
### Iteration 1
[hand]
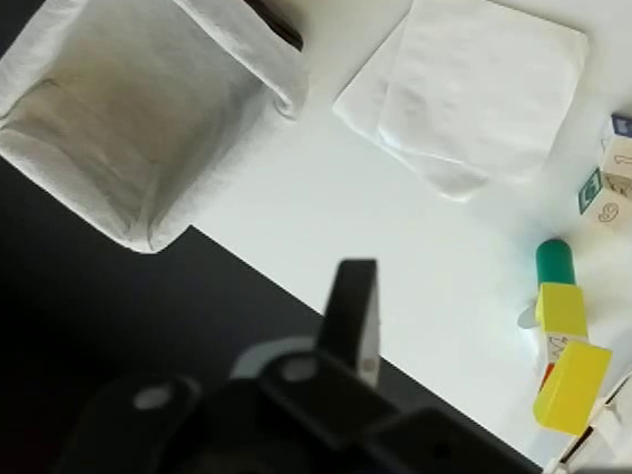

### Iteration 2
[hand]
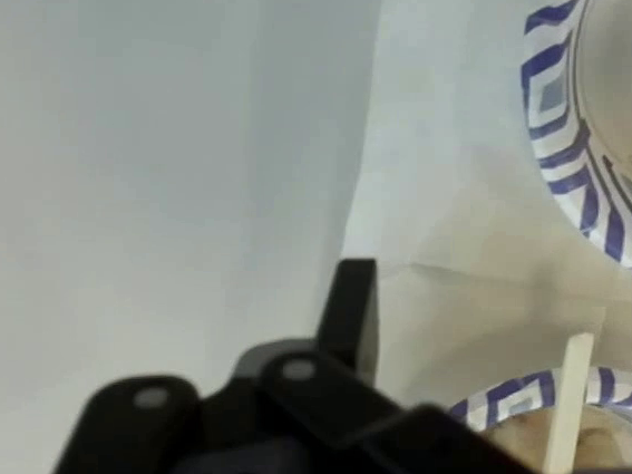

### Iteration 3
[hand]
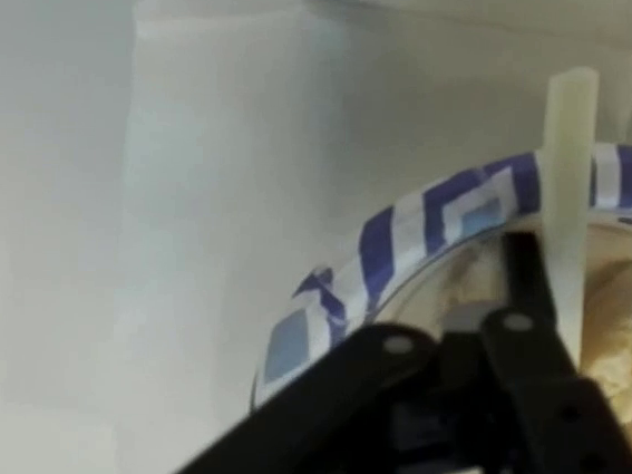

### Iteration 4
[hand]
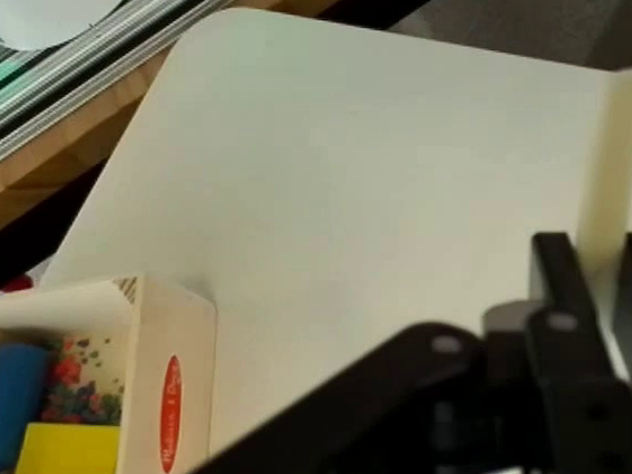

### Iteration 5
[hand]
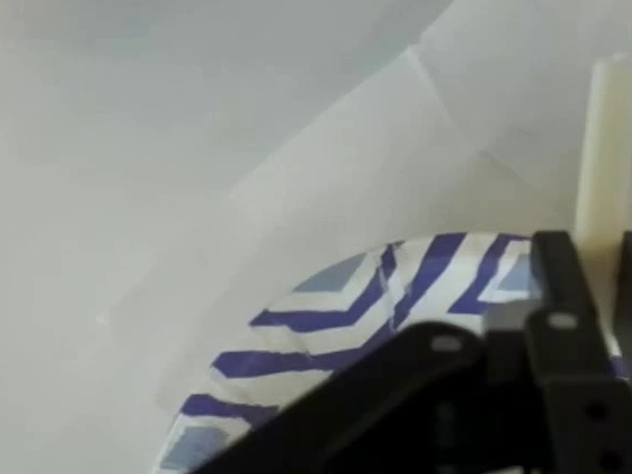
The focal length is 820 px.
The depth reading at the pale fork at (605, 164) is 16.0 centimetres.
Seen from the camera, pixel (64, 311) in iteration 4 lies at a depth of 44.7 centimetres.
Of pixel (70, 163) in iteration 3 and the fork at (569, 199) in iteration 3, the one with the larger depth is pixel (70, 163) in iteration 3.
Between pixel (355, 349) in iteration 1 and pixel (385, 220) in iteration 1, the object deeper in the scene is pixel (385, 220) in iteration 1.
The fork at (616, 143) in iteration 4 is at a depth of 16.6 centimetres.
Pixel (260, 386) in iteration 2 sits 11.5 centimetres from the camera.
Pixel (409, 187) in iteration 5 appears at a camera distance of 25.1 centimetres.
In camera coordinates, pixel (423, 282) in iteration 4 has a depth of 40.7 centimetres.
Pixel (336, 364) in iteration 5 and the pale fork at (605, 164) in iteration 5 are 9.0 centimetres apart.
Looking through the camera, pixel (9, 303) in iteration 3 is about 22.4 centimetres away.
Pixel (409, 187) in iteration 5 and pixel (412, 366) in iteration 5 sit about 14.2 centimetres from each other.
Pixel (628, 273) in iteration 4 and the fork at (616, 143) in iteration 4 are 3.2 centimetres apart.
